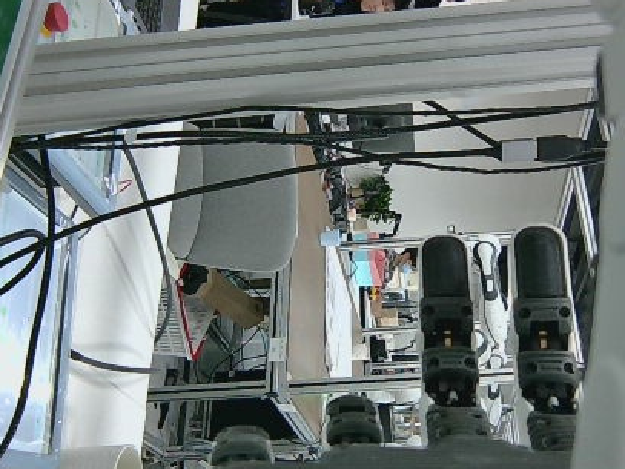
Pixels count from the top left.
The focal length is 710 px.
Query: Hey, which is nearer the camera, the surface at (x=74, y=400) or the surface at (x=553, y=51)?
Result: the surface at (x=553, y=51)
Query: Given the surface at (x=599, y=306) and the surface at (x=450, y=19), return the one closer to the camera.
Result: the surface at (x=599, y=306)
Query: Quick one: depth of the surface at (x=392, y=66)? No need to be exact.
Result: 46 cm
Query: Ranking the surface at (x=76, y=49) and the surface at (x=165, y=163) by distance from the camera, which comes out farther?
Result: the surface at (x=165, y=163)
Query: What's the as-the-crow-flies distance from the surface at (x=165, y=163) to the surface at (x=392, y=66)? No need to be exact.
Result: 88 cm
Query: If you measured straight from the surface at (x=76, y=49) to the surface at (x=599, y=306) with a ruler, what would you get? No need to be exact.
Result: 50 cm
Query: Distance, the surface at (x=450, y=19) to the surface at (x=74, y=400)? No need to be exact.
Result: 69 cm
